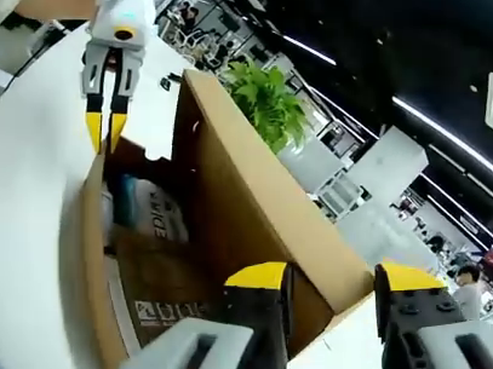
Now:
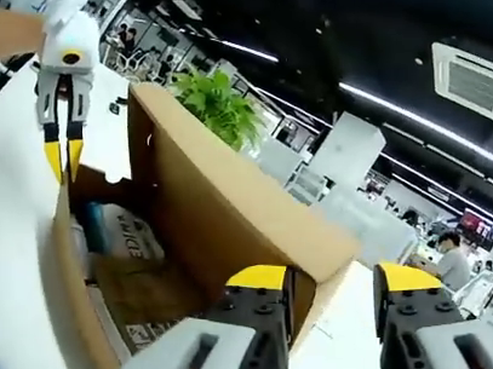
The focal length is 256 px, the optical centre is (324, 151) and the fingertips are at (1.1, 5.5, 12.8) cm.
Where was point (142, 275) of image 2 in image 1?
[162, 255]
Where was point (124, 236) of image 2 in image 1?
[152, 214]
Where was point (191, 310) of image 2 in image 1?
[201, 296]
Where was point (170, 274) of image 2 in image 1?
[189, 258]
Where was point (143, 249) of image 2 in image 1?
[168, 230]
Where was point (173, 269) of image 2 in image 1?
[194, 254]
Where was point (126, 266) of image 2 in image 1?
[148, 243]
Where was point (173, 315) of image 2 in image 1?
[183, 297]
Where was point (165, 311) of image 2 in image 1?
[176, 292]
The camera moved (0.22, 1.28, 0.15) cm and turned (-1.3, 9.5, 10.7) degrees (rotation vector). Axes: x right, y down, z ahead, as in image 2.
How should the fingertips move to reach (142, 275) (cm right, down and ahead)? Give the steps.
Same point in image 1: (162, 255)
Lens distortion: too large to triangulate
Depth ~ 18.3 cm
Right of the camera ~ -18.2 cm
Down from the camera ~ 12.4 cm
Offset = (right, down, depth) - fingertips = (-18.2, 12.4, 18.3) - (1.1, 5.5, 12.8) = (-19.3, 6.9, 5.5) cm
Would closing now pinch that exact spot? no
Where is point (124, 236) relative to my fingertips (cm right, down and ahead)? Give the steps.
Same point in image 1: (152, 214)
Lens distortion: too large to triangulate
Depth ~ 20.9 cm
Right of the camera ~ -22.6 cm
Down from the camera ~ 9.6 cm
Offset = (right, down, depth) - fingertips = (-22.6, 9.6, 20.9) - (1.1, 5.5, 12.8) = (-23.7, 4.1, 8.1) cm
Would closing now pinch that exact spot? no
